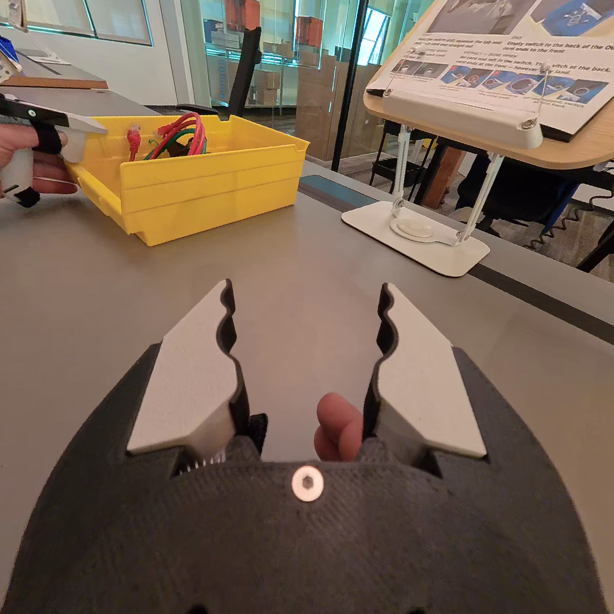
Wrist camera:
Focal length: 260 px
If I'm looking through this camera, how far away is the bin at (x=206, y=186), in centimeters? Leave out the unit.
33.5
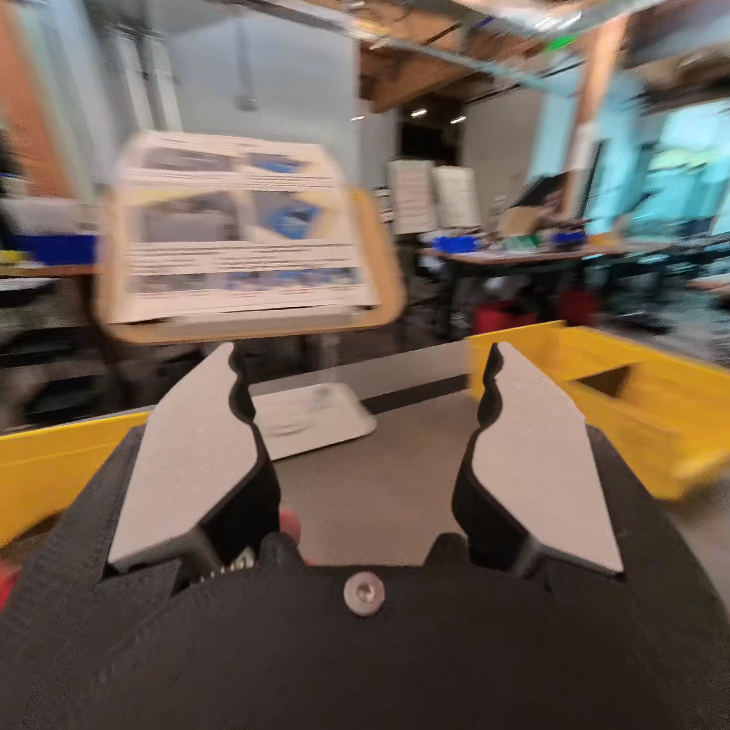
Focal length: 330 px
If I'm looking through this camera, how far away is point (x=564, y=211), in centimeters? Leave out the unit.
400.7
